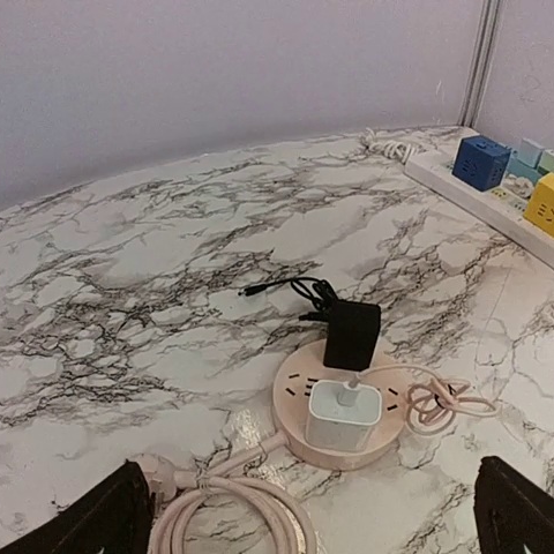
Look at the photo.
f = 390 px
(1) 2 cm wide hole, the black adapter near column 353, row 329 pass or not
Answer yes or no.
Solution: No.
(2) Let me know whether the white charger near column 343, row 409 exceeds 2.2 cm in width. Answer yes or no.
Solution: Yes.
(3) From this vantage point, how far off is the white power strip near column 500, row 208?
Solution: 48.1 cm.
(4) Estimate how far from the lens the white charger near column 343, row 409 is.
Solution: 21.7 cm.
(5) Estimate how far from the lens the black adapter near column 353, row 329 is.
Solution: 25.7 cm.
